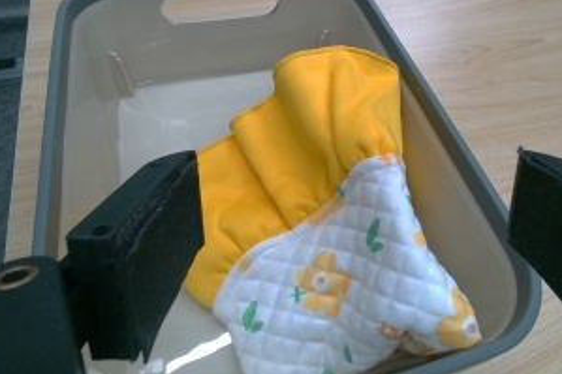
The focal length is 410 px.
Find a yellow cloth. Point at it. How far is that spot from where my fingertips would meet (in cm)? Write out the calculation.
Where the fingertips would meet: at (348, 177), depth ≈ 11.4 cm
Yellow cloth: at (326, 124), depth ≈ 20.7 cm
Forward = object depth - fingertip depth = 20.7 - 11.4 = 9.3 cm
Right of the fingertips ≈ -0.4 cm
Down from the fingertips ≈ -2.1 cm
Distance = √(forward² + right² + down²) = √(9.3² + (-0.4)² + (-2.1)²) = 9.5 cm
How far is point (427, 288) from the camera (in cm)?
16.6
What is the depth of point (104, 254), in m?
0.062
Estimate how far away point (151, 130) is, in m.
0.297
